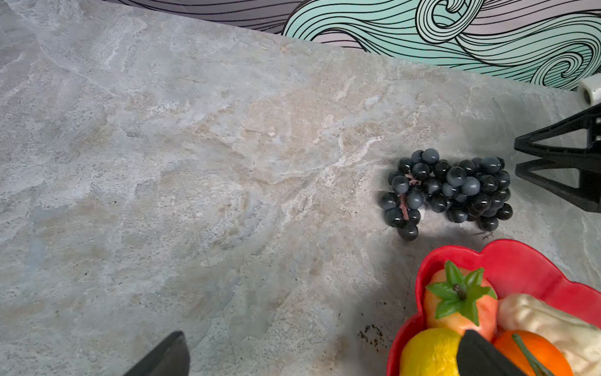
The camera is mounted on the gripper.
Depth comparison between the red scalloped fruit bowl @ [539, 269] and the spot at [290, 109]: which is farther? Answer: The spot at [290, 109]
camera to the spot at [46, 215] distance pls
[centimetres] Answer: About 25.0 cm
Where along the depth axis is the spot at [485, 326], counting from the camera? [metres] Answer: About 0.187 m
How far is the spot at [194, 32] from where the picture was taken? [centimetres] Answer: About 42.2 cm
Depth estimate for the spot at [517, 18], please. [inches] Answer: About 19.1 in
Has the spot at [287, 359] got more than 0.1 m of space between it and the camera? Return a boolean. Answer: True
